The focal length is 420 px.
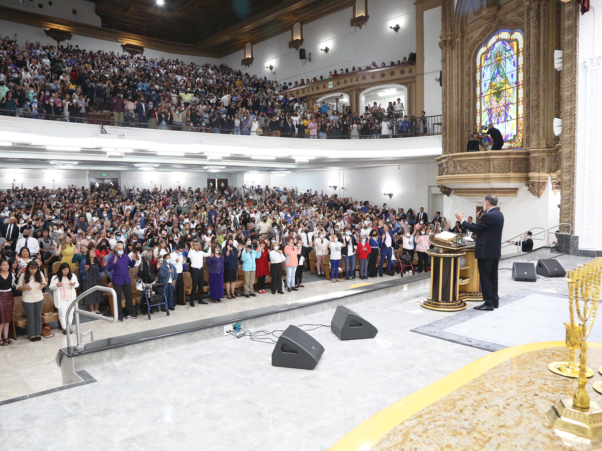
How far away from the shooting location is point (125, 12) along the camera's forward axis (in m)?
24.8

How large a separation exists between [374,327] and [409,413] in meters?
2.19

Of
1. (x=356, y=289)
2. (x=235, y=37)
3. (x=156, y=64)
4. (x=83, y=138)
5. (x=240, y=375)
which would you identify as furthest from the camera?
(x=235, y=37)

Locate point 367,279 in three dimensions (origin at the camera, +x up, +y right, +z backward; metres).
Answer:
(-1.48, 1.82, -11.68)

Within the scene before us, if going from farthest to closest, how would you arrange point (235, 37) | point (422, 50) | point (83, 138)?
point (235, 37) → point (422, 50) → point (83, 138)

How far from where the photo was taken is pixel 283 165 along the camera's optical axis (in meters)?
21.5

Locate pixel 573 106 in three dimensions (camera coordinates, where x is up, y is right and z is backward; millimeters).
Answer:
(2939, 6732, -10661)

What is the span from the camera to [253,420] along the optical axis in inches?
122

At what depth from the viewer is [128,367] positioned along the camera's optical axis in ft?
13.6

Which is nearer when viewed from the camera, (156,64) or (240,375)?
(240,375)

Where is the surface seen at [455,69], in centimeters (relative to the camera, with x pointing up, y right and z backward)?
(596, 587, -1630)

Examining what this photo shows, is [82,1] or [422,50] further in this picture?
[82,1]

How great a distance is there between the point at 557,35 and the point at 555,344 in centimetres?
1224

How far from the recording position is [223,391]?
357 cm

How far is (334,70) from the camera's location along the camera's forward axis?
2265 cm

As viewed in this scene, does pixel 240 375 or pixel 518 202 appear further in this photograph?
pixel 518 202

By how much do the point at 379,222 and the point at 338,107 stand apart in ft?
38.6

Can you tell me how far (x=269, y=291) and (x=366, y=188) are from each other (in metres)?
13.5

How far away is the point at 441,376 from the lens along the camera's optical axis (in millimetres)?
3784

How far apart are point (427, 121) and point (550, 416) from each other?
55.9 ft

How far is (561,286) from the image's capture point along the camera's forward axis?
713 cm

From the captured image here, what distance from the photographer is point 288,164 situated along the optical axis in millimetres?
21412

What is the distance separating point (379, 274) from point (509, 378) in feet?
30.1
